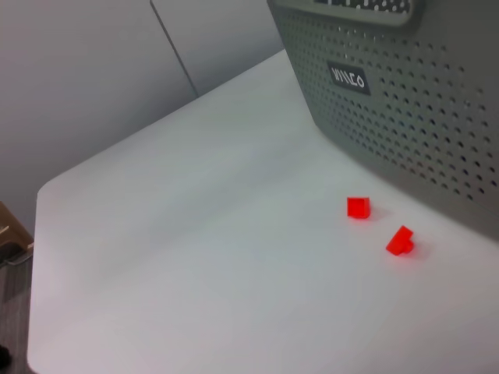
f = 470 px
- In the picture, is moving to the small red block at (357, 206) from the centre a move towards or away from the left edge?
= away from
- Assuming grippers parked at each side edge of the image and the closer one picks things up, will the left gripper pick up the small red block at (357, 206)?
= no
